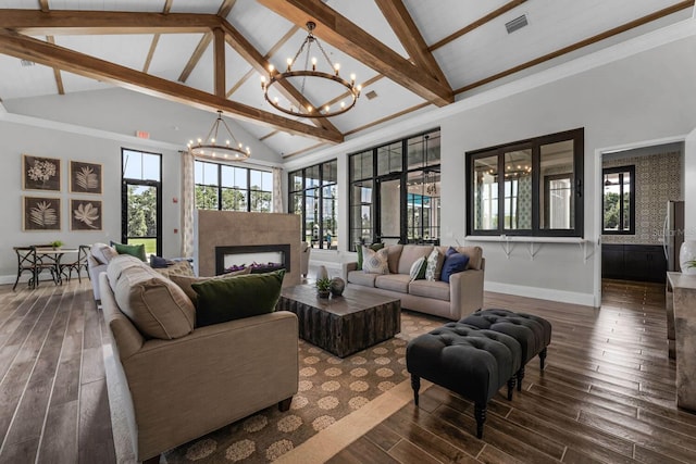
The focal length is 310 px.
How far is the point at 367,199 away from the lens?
8234 mm

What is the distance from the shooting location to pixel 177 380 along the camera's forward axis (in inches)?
58.4

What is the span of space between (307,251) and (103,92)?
6320 mm

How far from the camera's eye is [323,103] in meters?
7.68

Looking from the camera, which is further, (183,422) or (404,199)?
(404,199)

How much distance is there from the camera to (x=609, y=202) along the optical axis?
7.18 metres

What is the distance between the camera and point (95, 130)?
7344 mm

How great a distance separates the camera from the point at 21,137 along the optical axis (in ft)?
21.4

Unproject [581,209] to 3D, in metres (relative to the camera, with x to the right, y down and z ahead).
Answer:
(3.50, -0.34, 4.62)

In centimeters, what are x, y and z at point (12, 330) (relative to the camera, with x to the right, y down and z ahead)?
(-372, 110, 342)

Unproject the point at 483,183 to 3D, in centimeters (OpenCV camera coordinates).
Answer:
(254, -92, 577)

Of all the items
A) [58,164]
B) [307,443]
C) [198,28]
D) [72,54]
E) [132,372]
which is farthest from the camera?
[58,164]

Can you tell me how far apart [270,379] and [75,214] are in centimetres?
795

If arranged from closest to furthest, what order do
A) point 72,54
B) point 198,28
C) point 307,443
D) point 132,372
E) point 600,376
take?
1. point 132,372
2. point 307,443
3. point 600,376
4. point 72,54
5. point 198,28

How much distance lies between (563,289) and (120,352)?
5525 mm

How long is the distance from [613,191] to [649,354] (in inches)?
232

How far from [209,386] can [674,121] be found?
5737 millimetres

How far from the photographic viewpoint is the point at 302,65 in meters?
6.64

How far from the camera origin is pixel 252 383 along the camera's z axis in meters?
1.75

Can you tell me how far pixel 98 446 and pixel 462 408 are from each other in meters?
2.09

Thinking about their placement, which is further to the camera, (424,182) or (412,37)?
(424,182)

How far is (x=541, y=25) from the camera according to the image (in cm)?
439

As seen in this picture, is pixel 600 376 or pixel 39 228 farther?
pixel 39 228
